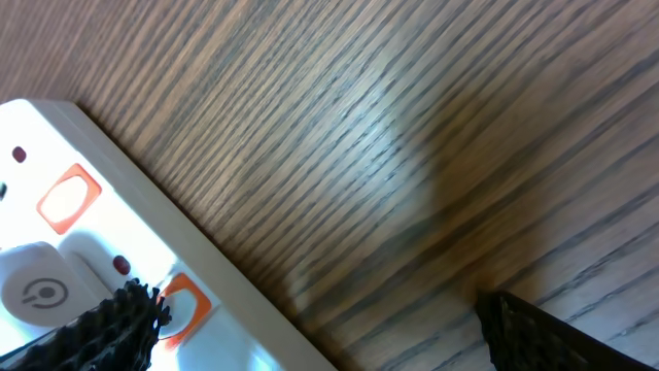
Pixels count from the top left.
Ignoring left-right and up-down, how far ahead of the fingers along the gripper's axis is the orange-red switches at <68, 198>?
1.1in.
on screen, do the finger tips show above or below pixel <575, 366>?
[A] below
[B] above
B
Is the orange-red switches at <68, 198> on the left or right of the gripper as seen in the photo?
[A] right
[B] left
B
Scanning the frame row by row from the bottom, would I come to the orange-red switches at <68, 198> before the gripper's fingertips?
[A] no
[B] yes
A
